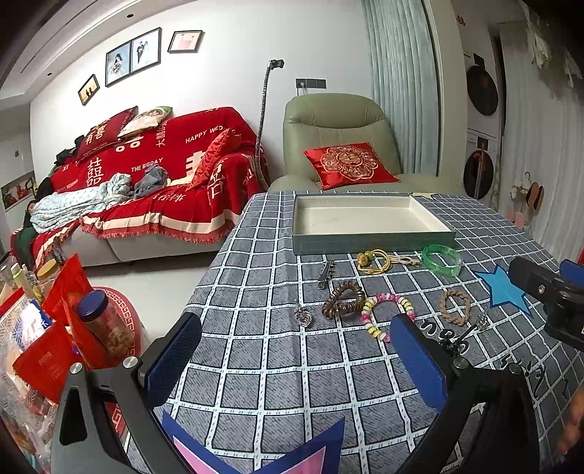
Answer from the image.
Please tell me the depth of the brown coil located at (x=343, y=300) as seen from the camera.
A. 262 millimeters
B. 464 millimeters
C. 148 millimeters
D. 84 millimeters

A. 262 millimeters

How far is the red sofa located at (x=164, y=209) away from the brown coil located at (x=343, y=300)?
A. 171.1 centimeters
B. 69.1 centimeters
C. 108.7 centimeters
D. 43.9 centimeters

C. 108.7 centimeters

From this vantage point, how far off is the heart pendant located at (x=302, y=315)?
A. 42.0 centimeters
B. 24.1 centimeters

B. 24.1 centimeters

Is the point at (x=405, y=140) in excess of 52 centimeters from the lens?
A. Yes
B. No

A. Yes

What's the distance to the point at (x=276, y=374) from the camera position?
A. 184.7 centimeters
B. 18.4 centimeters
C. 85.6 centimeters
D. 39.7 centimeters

B. 18.4 centimeters

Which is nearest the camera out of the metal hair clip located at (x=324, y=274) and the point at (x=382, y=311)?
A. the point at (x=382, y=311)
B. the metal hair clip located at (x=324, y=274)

A. the point at (x=382, y=311)

